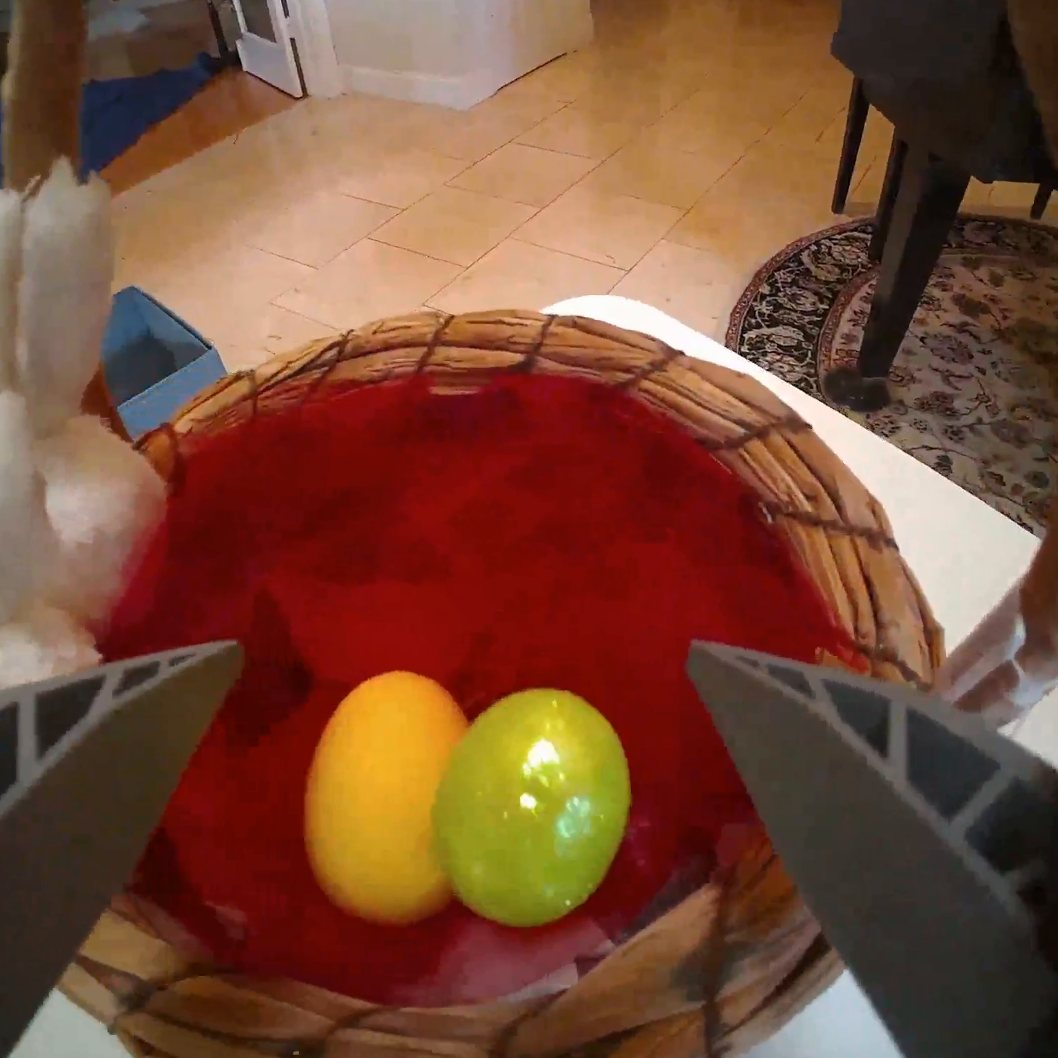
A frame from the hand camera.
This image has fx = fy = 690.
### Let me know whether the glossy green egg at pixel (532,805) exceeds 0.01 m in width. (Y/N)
Y

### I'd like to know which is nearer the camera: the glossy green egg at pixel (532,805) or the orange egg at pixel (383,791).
The closer one is the glossy green egg.

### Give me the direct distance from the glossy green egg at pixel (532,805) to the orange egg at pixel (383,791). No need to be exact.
Around 4 cm.

